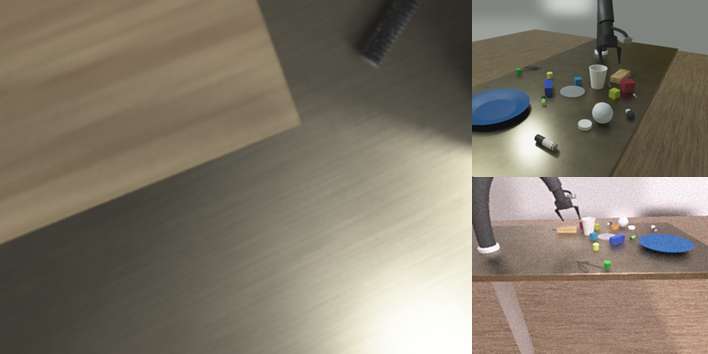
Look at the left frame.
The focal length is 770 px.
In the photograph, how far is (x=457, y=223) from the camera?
20.8cm

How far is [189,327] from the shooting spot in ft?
0.676

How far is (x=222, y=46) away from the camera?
159 millimetres

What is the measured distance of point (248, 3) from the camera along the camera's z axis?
158 mm

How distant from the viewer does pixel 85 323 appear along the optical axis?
202 mm

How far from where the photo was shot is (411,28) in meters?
0.193
